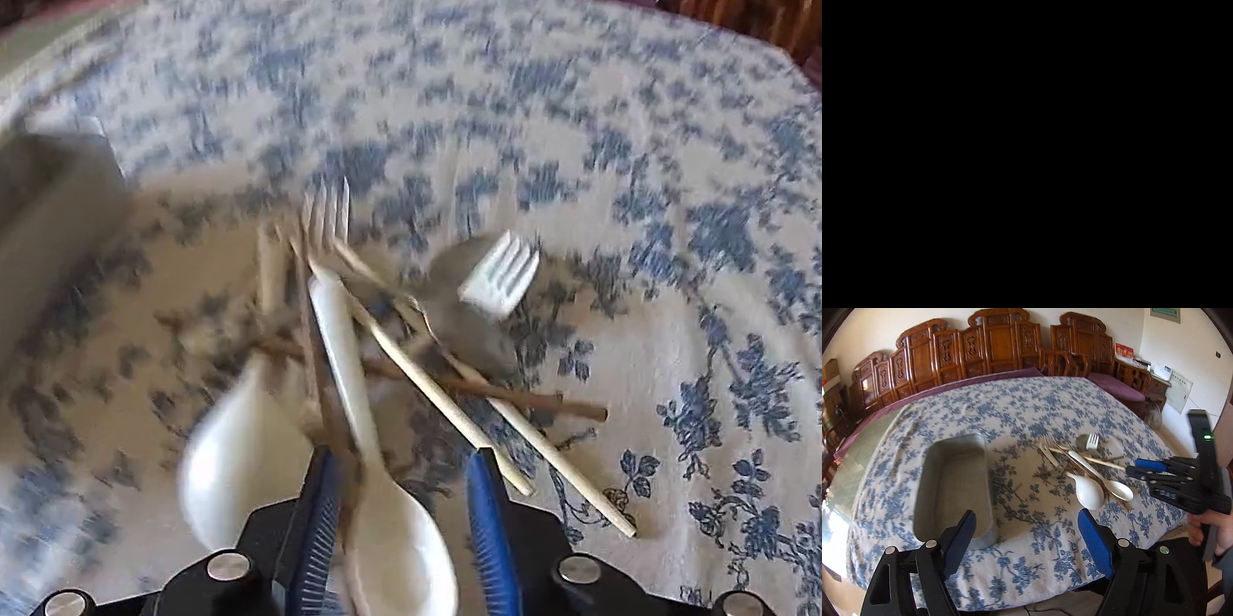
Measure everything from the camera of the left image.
Side to side, the width of the white plastic fork located at <499, 274> is about 2.7 cm.
The metal fork located at <324, 206> is at a depth of 30.3 cm.
In this image, the depth of the white plastic fork located at <499, 274> is roughly 24.1 cm.
Looking through the camera, the white soup spoon located at <238, 452> is about 18.2 cm away.
